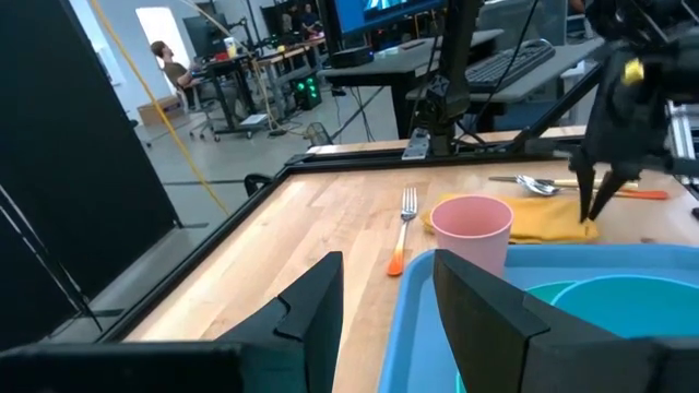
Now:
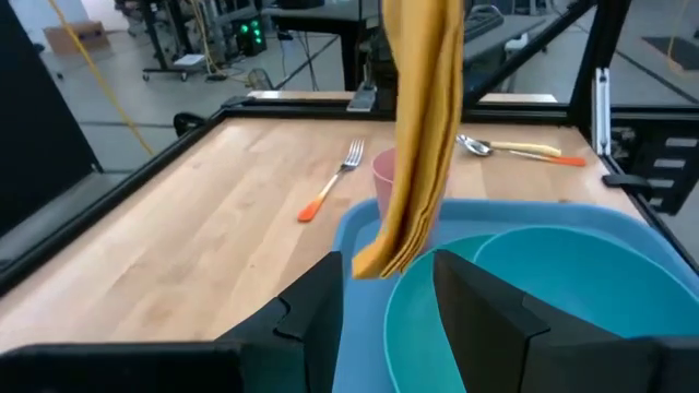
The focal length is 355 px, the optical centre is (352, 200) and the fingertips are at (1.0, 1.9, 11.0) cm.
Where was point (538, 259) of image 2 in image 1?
[625, 311]
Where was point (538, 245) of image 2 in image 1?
[622, 296]
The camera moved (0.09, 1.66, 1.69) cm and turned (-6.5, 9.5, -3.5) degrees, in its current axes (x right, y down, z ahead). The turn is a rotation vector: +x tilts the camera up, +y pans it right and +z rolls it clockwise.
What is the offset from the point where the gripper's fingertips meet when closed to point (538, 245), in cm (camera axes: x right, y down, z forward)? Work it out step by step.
Same point in image 1: (622, 296)
Lens distortion: small, but the parallax is too slight for a reliable depth
Depth by eye ≈ 31.6 cm
Right of the camera ≈ 16.8 cm
Down from the camera ≈ 4.0 cm
From the fingertips = (right, down, depth) − fingertips = (16.8, 4.0, 31.6) − (1.0, 1.9, 11.0) = (15.8, 2.1, 20.6) cm
Between the fingers? no
